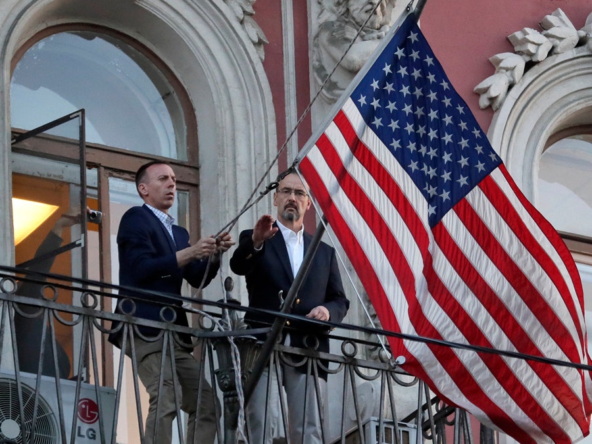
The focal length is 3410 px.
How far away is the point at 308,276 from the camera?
56.8 ft

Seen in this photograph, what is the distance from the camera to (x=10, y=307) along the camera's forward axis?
1570 cm

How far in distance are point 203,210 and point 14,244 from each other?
198 centimetres

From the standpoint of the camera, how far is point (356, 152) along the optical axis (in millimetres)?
16203

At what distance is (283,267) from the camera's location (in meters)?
17.1

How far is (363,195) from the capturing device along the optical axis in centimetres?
1609

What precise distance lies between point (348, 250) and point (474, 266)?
94 cm

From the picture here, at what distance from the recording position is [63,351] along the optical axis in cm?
1794

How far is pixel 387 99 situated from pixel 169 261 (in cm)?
131

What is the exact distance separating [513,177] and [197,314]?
10.3 ft

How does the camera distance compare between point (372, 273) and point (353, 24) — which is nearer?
point (372, 273)

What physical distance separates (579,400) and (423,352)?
1.22 meters

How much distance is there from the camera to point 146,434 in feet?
54.0

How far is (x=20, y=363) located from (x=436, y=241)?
2.46 meters

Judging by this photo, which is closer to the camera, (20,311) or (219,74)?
(20,311)

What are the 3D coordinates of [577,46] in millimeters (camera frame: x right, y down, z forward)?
(1838, -1148, 22294)

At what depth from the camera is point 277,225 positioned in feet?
57.3

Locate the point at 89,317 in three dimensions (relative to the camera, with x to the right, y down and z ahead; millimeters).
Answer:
(-967, 446, 15963)

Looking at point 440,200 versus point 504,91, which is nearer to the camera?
point 440,200

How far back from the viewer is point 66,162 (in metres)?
18.6

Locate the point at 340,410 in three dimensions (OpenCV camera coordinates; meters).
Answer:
(0.24, 1.01, 18.25)
